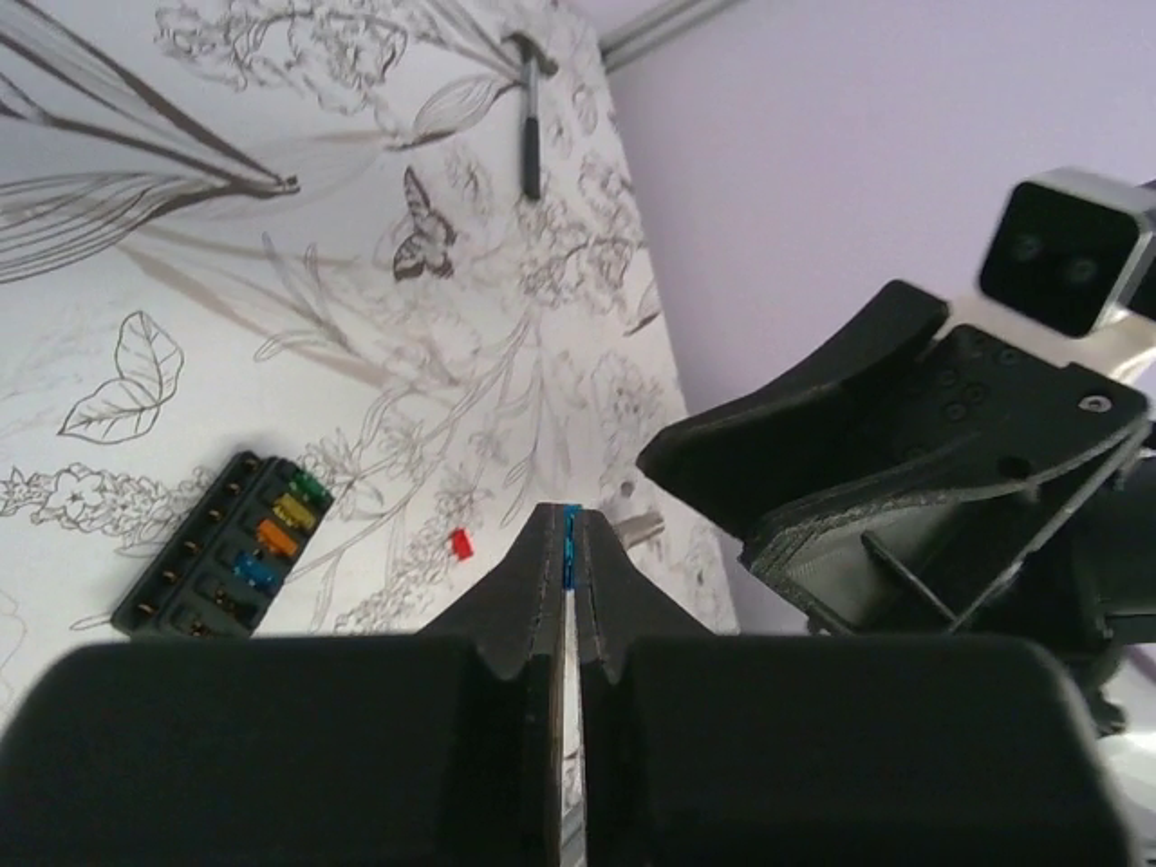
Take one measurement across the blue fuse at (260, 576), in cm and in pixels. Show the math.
Actual span ≈ 2.1 cm
Edge pixels: (234, 559), (276, 587)
Span in the image = √((276 - 234)² + (587 - 559)²) = 50 px
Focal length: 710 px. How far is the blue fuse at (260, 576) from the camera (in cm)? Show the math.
Distance from the camera = focal length · actual span / span in the image = 710 · 2.1 / 50 = 29.8 cm
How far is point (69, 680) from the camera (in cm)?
3.4
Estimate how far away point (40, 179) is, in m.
0.292
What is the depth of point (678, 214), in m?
0.806
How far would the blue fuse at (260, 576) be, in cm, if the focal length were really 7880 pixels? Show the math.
Distance from the camera = focal length · actual span / span in the image = 7880 · 2.1 / 50 = 331.0 cm
